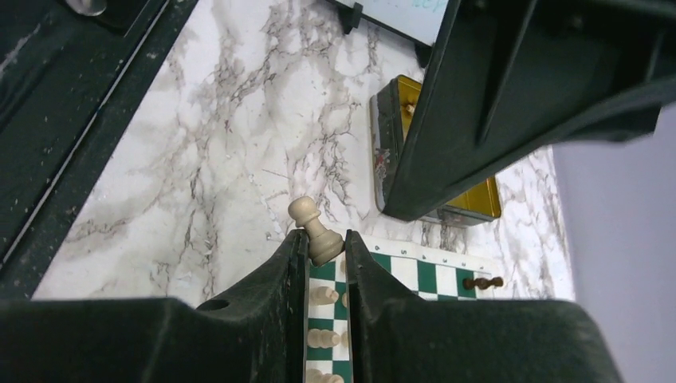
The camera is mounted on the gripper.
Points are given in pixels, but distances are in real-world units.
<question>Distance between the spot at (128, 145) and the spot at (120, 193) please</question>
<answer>Estimated: 43 millimetres.</answer>
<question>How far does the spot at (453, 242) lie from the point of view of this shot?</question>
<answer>I'd say 472 millimetres.</answer>
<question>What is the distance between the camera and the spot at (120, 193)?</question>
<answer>Close to 277 millimetres.</answer>
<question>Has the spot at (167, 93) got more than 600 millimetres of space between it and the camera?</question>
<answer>no</answer>
